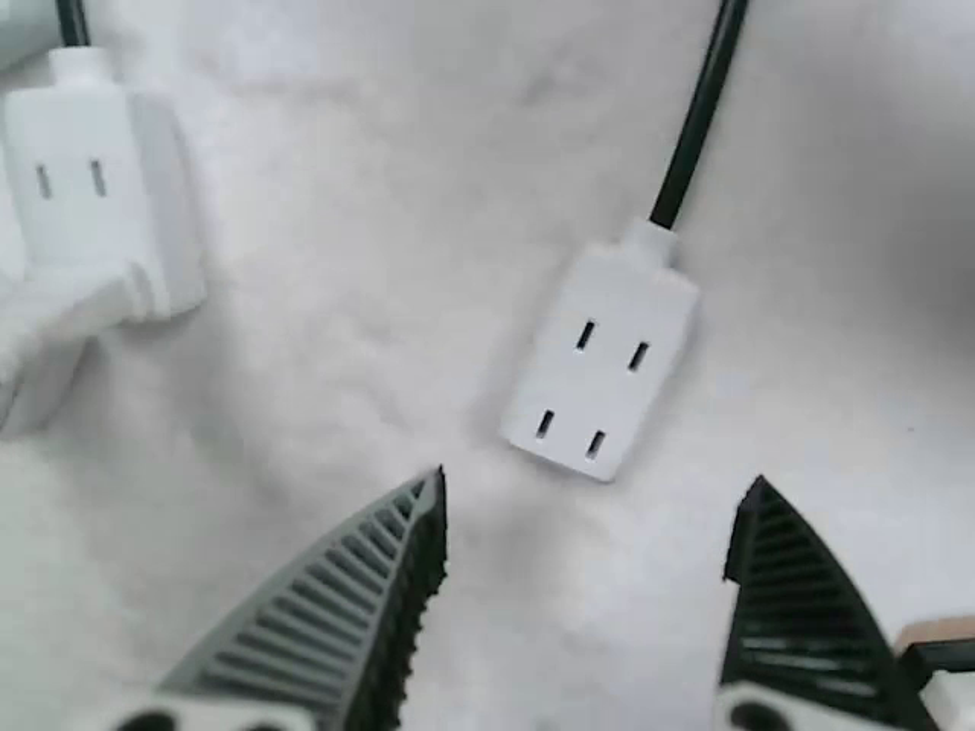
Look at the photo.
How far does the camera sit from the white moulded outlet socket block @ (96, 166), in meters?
~0.144 m
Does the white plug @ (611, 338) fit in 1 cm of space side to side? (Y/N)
N
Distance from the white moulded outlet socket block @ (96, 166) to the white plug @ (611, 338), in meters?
~0.115 m
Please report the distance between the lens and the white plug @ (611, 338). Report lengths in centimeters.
~15.3 cm
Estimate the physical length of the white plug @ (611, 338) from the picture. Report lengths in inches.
~2.3 in
